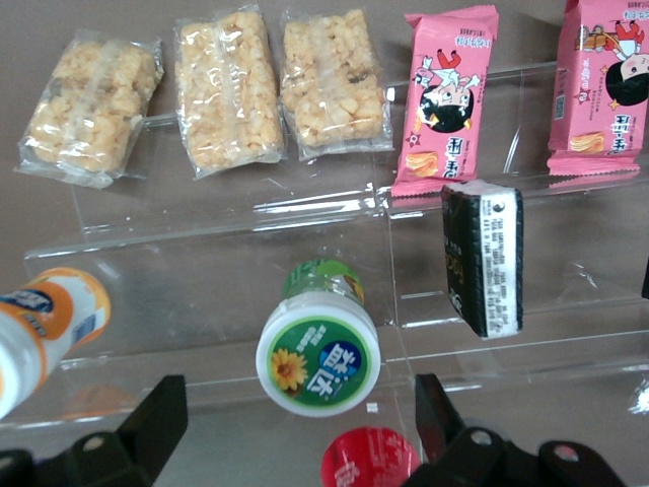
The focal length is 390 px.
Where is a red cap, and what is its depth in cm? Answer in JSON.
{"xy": [370, 459], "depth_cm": 17.9}
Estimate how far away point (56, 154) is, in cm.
26.0
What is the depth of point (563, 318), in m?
0.339
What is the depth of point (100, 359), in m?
0.352
